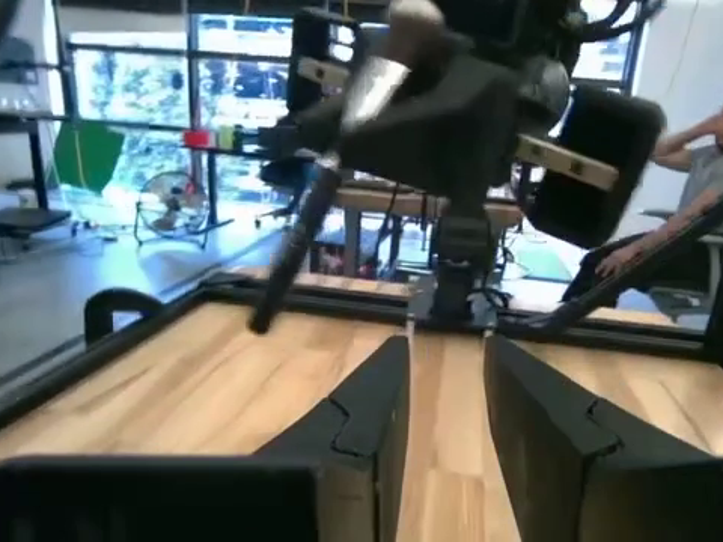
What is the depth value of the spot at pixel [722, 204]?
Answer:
~0.558 metres
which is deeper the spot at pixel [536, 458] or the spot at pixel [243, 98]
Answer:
The spot at pixel [243, 98]
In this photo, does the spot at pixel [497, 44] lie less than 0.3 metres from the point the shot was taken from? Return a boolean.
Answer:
True
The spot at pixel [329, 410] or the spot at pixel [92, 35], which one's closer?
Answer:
The spot at pixel [329, 410]
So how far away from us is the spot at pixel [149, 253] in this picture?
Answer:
~3.825 metres
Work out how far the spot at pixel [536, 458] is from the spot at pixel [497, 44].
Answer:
~0.197 metres
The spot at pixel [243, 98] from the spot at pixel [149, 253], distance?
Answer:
~1.471 metres
